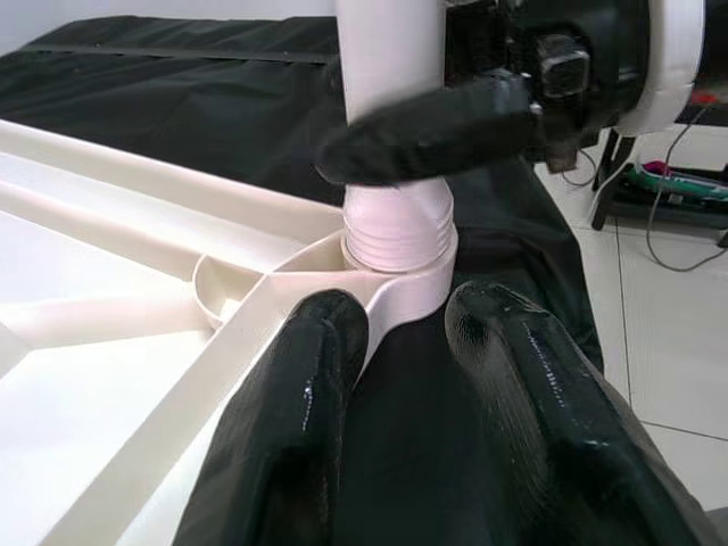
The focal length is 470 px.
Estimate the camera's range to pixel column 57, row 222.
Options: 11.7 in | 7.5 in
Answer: 11.7 in
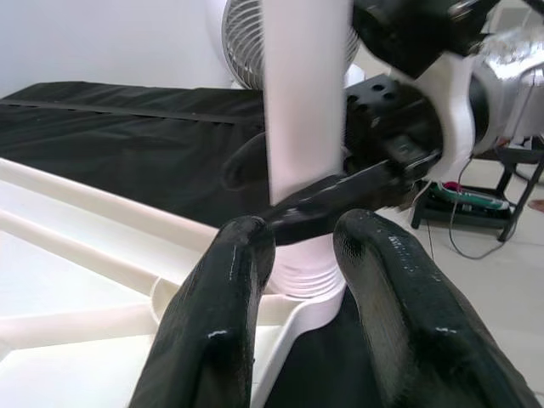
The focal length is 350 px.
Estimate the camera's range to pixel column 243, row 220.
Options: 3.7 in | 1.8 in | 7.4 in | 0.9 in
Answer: 3.7 in
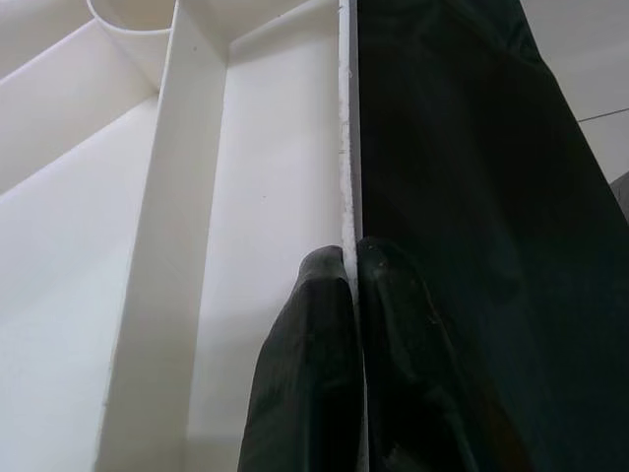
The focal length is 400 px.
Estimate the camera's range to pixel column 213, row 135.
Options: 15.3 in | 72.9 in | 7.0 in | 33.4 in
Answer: 7.0 in
